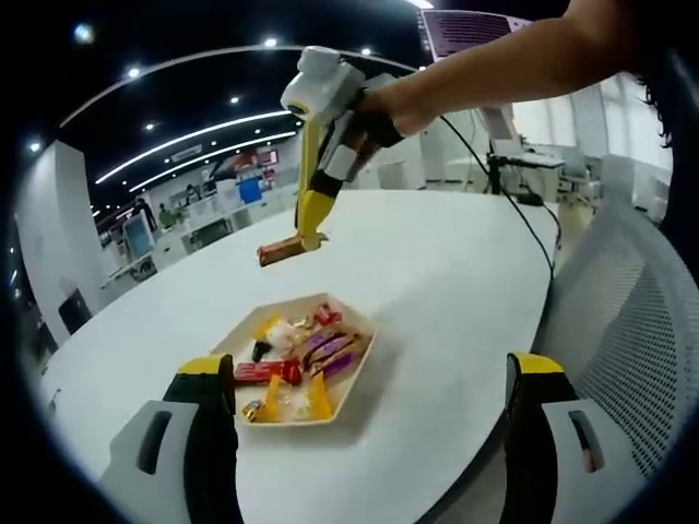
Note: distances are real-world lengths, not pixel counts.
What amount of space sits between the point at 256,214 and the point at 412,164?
3.134 m

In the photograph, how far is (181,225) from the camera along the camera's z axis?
6.773 ft

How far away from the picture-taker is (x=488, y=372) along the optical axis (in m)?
0.190

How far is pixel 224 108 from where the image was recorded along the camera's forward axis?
3.293 m

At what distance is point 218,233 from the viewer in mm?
2853

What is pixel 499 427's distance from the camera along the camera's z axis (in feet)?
0.440

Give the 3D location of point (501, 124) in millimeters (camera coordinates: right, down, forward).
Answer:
(614, -605, 770)

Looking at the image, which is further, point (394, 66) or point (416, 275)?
point (394, 66)

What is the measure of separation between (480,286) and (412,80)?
0.293 metres

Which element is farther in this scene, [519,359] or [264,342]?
[264,342]

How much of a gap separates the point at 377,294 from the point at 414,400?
19.1 centimetres

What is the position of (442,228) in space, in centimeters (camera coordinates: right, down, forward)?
(19.5, -7.8, 55.4)

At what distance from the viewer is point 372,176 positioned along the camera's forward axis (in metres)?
3.289

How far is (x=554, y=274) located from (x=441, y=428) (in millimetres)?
313

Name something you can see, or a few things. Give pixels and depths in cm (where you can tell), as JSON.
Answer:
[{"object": "white table", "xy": [458, 285], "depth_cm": 33.6}, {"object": "tray", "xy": [343, 382]}, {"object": "grey mesh chair", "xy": [635, 328]}]

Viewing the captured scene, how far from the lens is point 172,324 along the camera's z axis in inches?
14.24

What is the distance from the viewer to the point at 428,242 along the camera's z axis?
1.614 ft

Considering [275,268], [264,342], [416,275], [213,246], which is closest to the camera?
[264,342]
